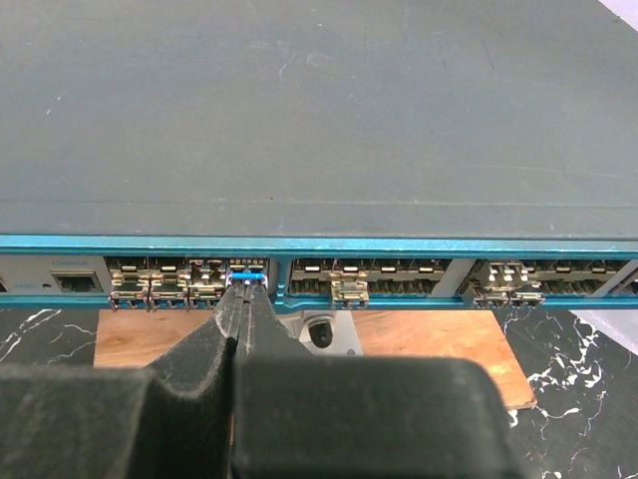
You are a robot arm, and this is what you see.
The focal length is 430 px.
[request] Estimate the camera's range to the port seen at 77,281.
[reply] 16 centimeters
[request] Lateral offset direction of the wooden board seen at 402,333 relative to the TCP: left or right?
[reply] right
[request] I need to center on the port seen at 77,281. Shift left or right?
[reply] left
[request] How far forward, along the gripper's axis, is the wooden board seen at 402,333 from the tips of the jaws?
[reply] 14 centimeters
